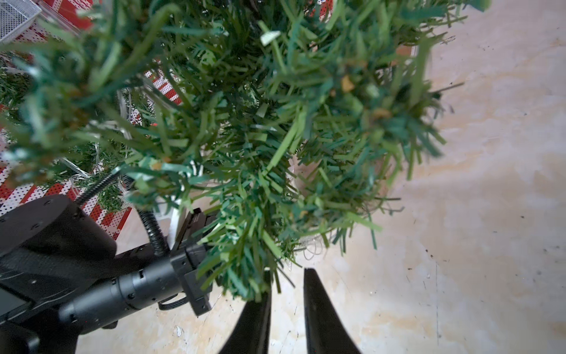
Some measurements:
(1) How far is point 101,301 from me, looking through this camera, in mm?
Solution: That's 171 mm.
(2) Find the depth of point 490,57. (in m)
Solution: 0.238 m, roughly.
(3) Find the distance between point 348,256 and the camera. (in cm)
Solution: Approximately 22.5 cm.
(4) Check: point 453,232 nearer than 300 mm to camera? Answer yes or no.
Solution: Yes.
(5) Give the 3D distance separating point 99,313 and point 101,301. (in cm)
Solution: Close to 1.1 cm.
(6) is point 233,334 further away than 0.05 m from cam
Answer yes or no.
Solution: Yes.
